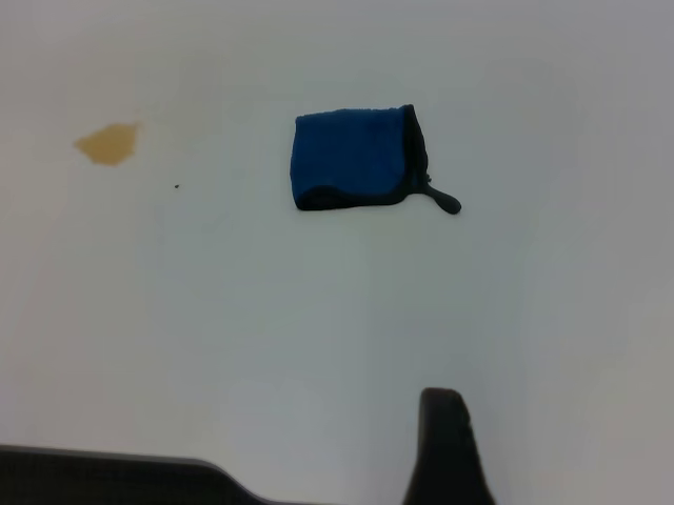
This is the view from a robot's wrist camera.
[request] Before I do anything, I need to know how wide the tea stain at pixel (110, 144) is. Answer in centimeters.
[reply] About 5.1 centimeters across.
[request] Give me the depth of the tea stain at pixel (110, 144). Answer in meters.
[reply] Roughly 0.629 meters.
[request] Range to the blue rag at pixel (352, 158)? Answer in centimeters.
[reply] Depth: 59.2 centimeters.
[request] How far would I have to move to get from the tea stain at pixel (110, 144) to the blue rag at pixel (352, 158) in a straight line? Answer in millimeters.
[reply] It comes to 239 millimeters.
